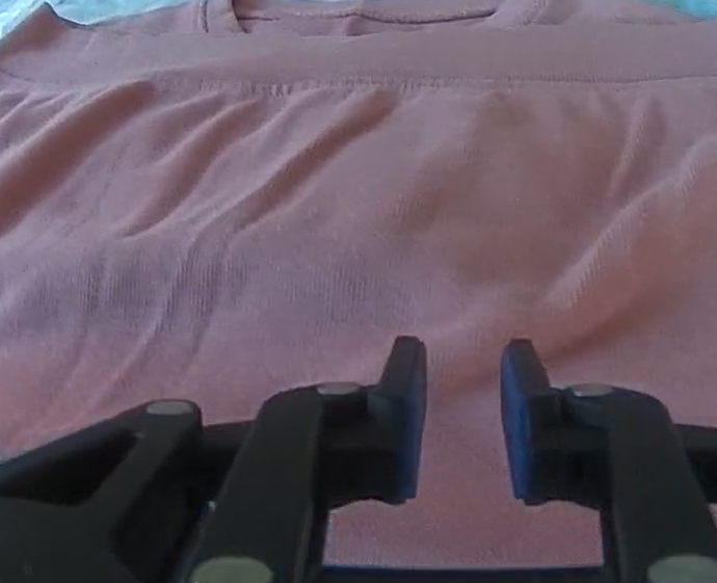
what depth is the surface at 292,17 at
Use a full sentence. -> Looking through the camera, the surface at 292,17 is about 40 centimeters away.
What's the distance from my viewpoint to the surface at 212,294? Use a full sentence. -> The depth of the surface at 212,294 is 26 centimeters.
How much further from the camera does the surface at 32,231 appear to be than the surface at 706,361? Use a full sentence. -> In this image, the surface at 32,231 is behind the surface at 706,361 by roughly 9 centimeters.
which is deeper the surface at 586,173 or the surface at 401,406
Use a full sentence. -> Comparing how far the surface at 586,173 and the surface at 401,406 are from the camera, the farther is the surface at 586,173.
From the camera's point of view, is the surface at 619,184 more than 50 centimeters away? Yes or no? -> no
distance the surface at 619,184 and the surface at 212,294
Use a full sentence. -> As the crow flies, the surface at 619,184 to the surface at 212,294 is 15 centimeters.
